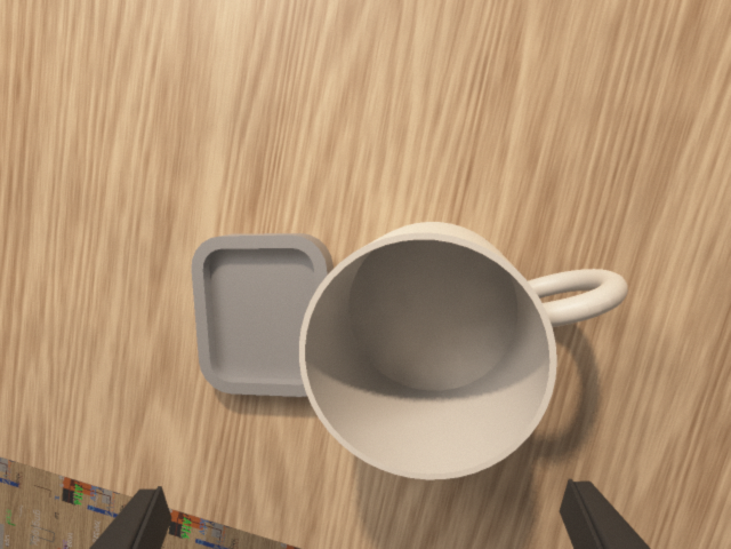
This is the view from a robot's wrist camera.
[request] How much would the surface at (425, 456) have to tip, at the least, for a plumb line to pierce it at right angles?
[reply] 90 deg.
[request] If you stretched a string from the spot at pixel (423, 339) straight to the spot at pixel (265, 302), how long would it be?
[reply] 0.091 metres.
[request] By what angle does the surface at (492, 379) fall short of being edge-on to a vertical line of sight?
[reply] 1 deg.
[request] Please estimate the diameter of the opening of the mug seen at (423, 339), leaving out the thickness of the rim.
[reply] 0.092 metres.
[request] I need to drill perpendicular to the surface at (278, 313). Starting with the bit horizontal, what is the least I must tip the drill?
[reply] 90 deg.
